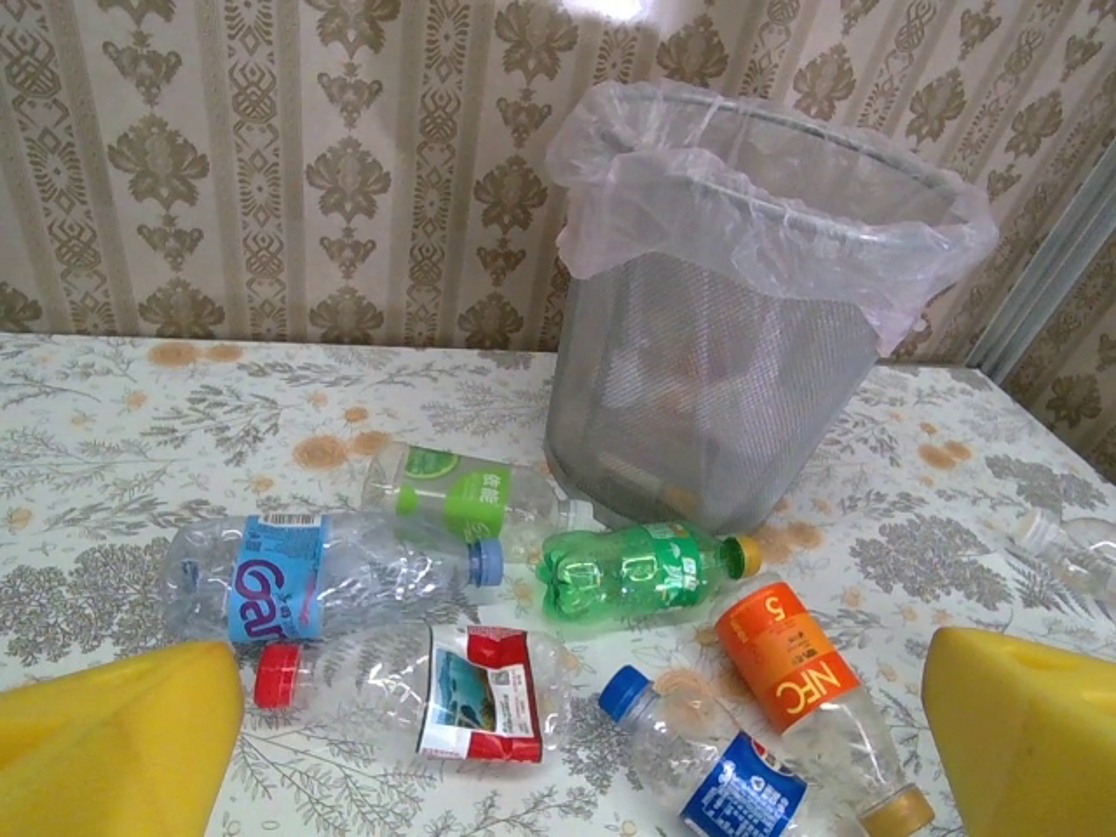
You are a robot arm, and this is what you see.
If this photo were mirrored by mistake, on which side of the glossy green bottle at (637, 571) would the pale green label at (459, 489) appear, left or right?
Right
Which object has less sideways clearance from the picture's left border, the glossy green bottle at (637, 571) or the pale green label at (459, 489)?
The pale green label
